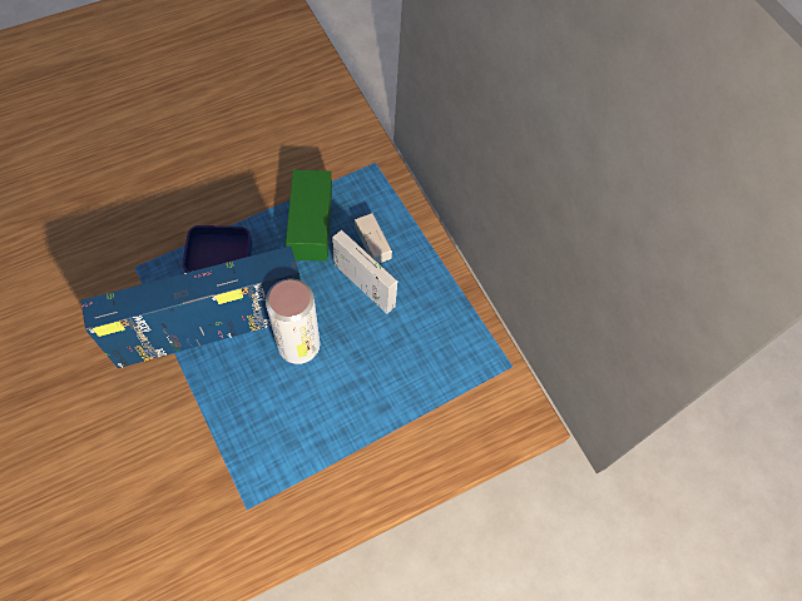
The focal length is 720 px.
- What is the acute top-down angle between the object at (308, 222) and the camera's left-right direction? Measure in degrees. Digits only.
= 89
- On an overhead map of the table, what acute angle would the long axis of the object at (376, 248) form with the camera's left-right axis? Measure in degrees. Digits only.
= 66
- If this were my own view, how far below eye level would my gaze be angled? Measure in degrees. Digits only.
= 64
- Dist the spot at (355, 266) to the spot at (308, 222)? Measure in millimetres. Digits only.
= 92
